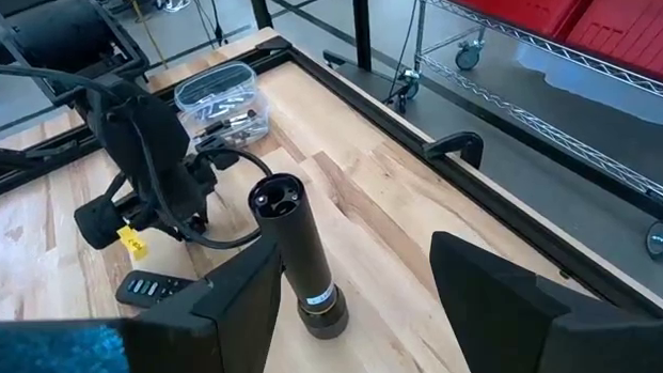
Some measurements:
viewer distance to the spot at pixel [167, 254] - 0.450 m
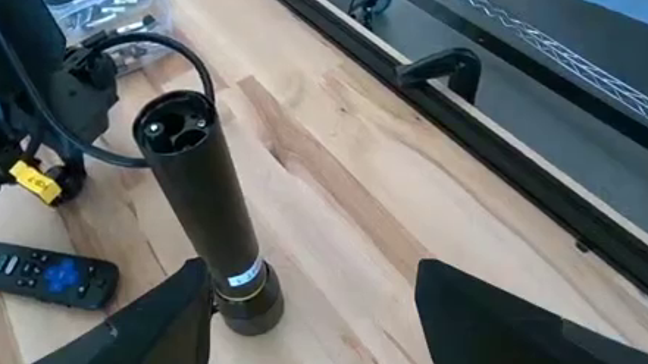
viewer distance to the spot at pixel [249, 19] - 0.567 m
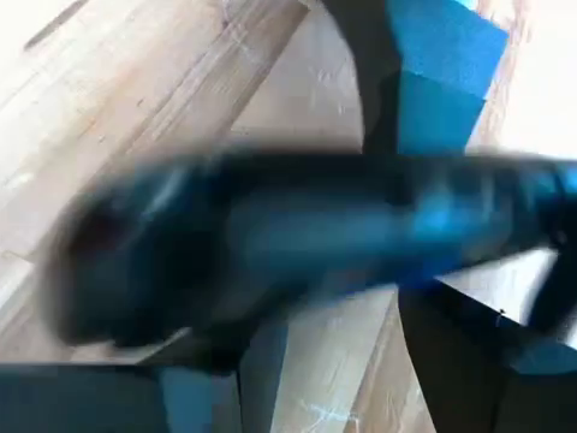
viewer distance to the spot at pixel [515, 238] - 0.070 m
